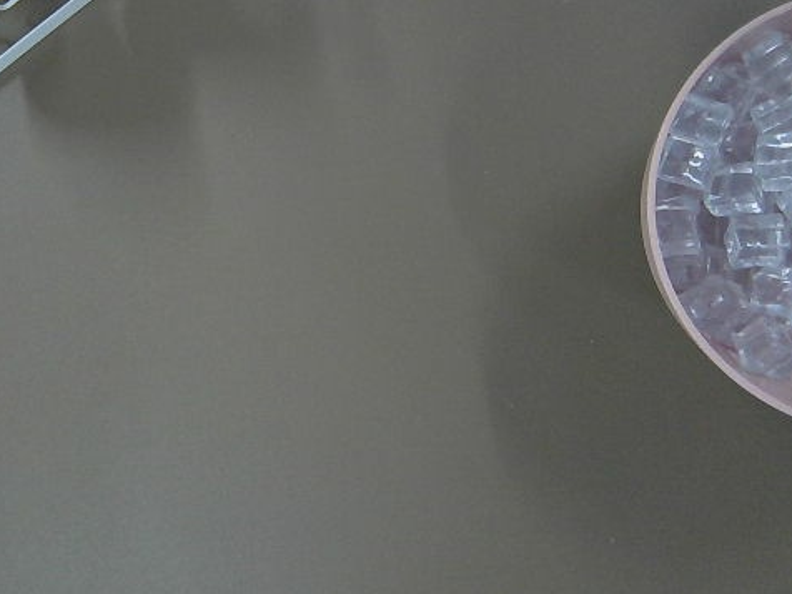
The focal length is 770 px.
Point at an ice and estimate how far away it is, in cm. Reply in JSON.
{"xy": [756, 240], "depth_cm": 38.5}
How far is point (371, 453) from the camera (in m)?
0.457
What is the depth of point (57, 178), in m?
0.496
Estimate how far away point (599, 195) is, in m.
0.445
